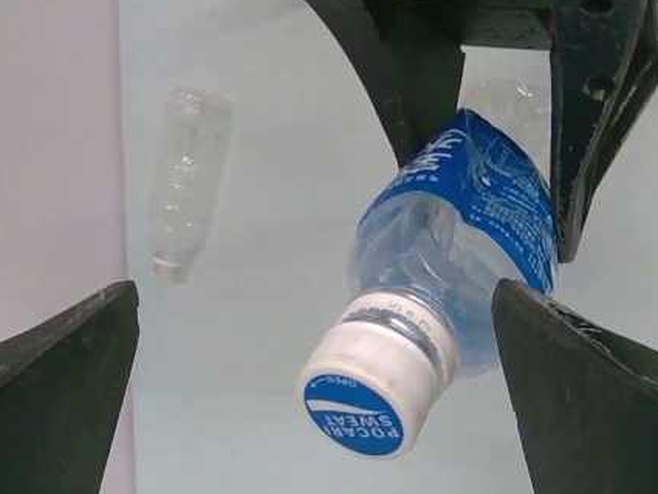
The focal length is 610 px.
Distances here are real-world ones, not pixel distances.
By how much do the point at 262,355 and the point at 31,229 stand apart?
310 mm

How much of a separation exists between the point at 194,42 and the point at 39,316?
0.37 metres

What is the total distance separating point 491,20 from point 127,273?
66.4 cm

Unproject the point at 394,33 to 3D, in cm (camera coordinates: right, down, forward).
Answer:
(2.2, -7.1, 19.8)

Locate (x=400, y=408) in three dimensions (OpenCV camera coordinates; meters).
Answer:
(0.016, 0.035, 0.134)

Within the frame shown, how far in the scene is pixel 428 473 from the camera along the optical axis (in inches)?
20.73

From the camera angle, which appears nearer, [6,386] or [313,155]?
[6,386]

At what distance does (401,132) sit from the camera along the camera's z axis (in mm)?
222

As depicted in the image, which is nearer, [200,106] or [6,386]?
[6,386]

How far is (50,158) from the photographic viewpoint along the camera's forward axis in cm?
71.4

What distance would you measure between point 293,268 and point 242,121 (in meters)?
0.17

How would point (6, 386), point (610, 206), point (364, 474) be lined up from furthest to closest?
1. point (364, 474)
2. point (610, 206)
3. point (6, 386)

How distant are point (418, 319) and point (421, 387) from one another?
0.02m

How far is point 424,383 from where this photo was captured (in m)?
0.14

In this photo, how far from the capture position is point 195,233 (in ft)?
2.25

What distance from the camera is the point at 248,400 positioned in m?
0.66

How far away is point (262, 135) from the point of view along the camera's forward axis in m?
0.63

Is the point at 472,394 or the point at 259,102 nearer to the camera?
the point at 472,394

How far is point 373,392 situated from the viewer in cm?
13.4

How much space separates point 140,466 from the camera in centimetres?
77.5

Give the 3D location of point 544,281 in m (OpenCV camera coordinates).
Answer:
(0.065, 0.010, 0.183)

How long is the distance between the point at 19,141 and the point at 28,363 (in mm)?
681

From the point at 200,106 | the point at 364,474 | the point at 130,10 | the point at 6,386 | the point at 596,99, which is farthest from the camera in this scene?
the point at 130,10
